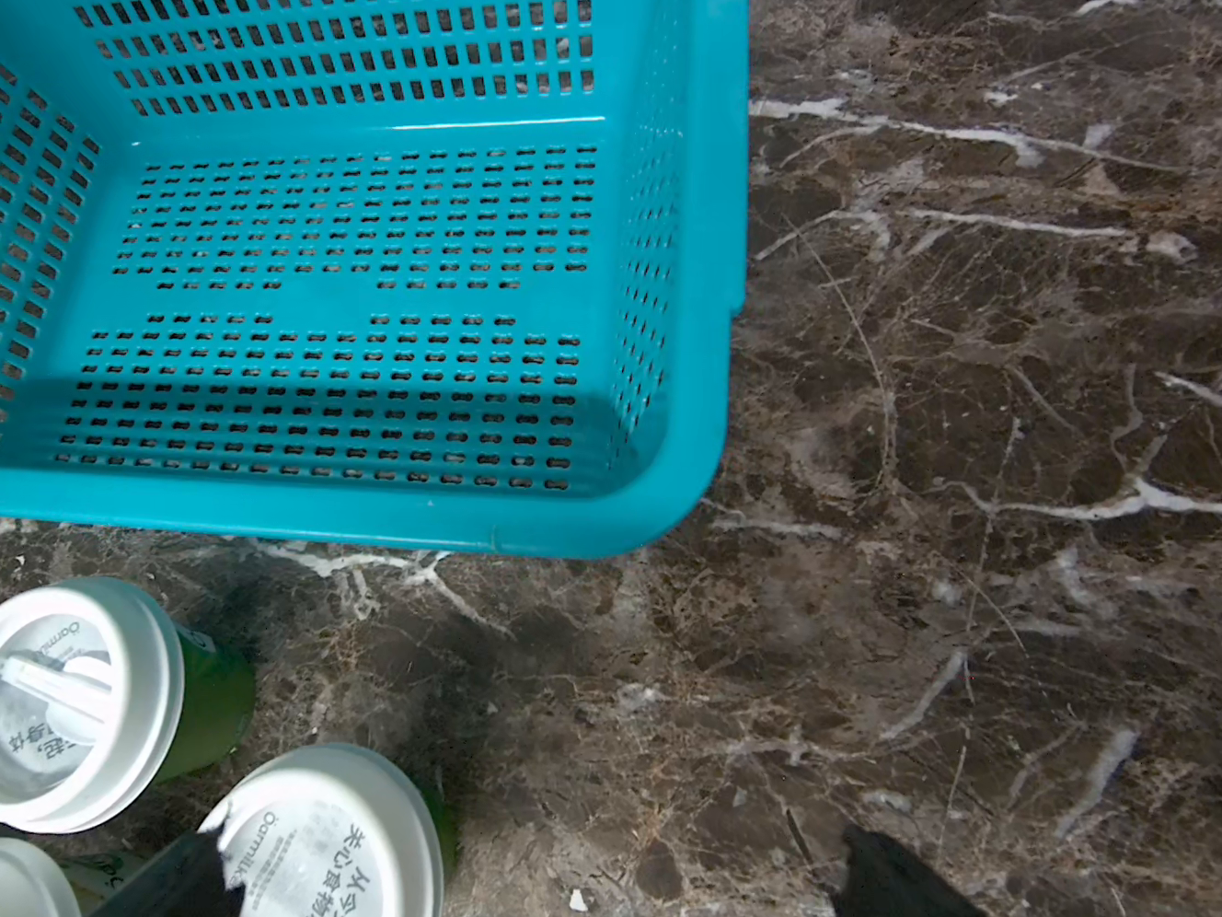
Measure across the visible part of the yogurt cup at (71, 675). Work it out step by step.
Real span: about 6.8 cm
Edges: (26, 592), (138, 795)
Span in the image = sqrt((138 - 26)^2 + (795 - 592)^2) = 232 px
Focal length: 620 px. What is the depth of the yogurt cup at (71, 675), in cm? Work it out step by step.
Distance = focal length * real span / span in the image = 620 * 6.8 / 232 = 18.2 cm
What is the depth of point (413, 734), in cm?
24.3
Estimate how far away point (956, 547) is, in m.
0.231
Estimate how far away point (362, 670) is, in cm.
25.3
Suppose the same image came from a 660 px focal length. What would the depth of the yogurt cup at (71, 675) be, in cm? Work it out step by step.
Distance = focal length * real span / span in the image = 660 * 6.8 / 232 = 19.3 cm
